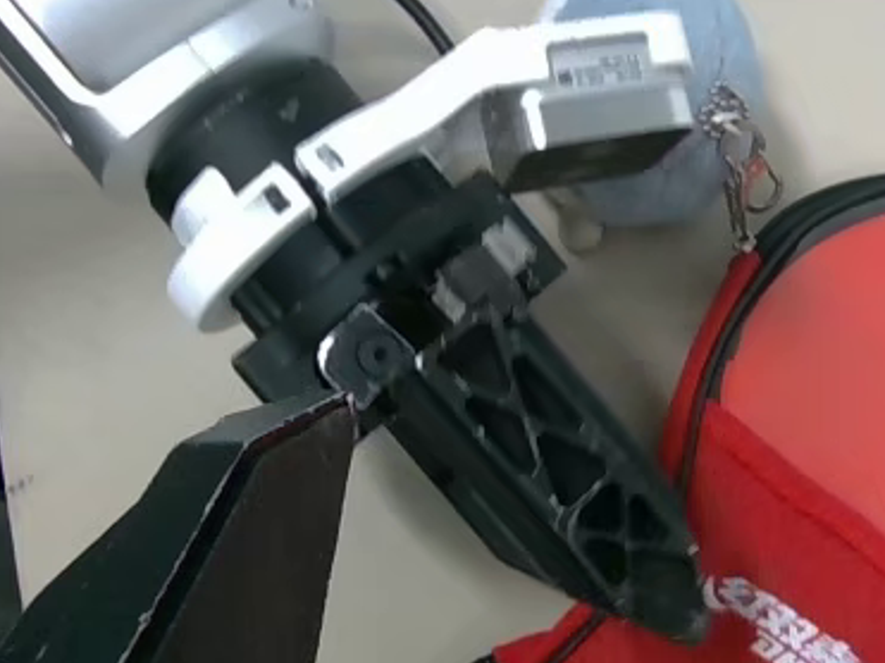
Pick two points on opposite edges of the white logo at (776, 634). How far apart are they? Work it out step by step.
Physical size ≈ 1.3 cm
Opposite edges: (761, 658), (794, 608)
Size in the image = √((794 − 761)² + (658 − 608)²) = 60 px
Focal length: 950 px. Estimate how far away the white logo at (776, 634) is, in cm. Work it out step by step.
Distance from the camera = focal length × physical size / size in the image = 950 × 1.3 / 60 = 20.6 cm
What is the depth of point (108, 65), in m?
0.169
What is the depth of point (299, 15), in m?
0.183
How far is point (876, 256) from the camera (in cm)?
28.4
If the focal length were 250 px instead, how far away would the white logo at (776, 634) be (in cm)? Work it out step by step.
Distance from the camera = focal length × physical size / size in the image = 250 × 1.3 / 60 = 5.4 cm
